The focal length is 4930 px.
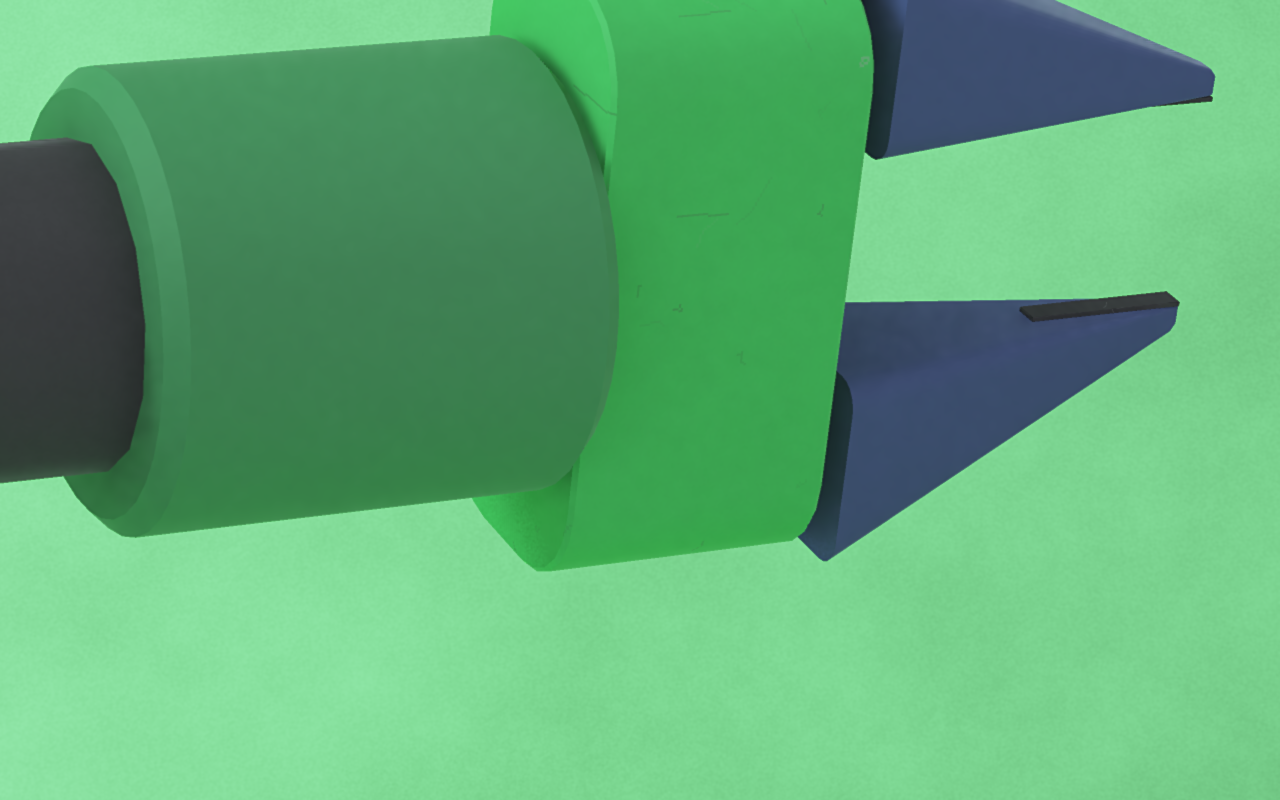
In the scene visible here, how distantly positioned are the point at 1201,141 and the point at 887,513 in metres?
0.158

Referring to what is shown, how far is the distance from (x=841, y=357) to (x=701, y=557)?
110mm

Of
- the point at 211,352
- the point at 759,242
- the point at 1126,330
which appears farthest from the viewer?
the point at 1126,330

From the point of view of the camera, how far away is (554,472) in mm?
731

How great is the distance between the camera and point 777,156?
0.729 meters

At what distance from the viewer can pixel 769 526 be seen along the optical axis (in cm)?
76.0

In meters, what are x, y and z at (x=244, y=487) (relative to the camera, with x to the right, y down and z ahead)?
(-0.056, 0.012, 0.704)

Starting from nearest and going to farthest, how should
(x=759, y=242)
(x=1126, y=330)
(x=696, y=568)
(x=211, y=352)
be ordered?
(x=211, y=352) → (x=759, y=242) → (x=1126, y=330) → (x=696, y=568)

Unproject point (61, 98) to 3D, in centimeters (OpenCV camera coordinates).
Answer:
(-8.4, -4.4, 71.6)

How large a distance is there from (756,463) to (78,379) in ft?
0.375

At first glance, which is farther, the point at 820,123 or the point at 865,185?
the point at 865,185

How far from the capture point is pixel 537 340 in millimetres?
710

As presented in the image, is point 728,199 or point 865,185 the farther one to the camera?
point 865,185

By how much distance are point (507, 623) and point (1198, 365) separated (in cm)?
13.3

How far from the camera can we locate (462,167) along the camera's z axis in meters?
0.706

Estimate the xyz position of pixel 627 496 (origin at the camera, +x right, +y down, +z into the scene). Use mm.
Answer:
(-2, 15, 744)

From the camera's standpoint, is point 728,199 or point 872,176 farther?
point 872,176

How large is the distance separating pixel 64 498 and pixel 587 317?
194mm

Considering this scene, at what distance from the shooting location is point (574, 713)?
859 millimetres

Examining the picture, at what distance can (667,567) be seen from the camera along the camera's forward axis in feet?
2.856

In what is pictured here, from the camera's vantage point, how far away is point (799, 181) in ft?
2.403

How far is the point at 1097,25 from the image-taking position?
30.27 inches

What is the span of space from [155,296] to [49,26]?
9.50 inches
